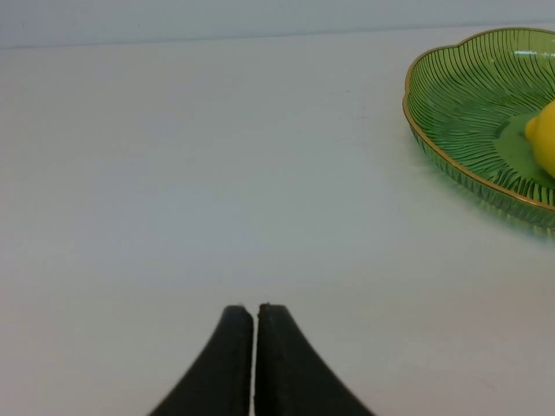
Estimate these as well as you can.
<question>Now determine: pixel (477, 118) or pixel (317, 392), which is farther from the camera?</question>
<answer>Pixel (477, 118)</answer>
<question>How far is pixel (152, 386) from pixel (23, 330)?</question>
<answer>3.3 in</answer>
<question>Any idea how far pixel (477, 118) is from pixel (333, 392)?</question>
<answer>16.1 in</answer>
<question>Is pixel (152, 386) at less than 20 in from the camera?</question>
<answer>Yes</answer>
<question>I want to know how far pixel (406, 45) is from pixel (317, 392).</question>
<answer>21.3 in</answer>
<question>I need to know: is pixel (23, 330) nearer the camera than pixel (272, 318) is?</question>
<answer>No</answer>
<question>Camera-wise, pixel (333, 392) or pixel (406, 45), which is closer?</question>
<answer>Pixel (333, 392)</answer>
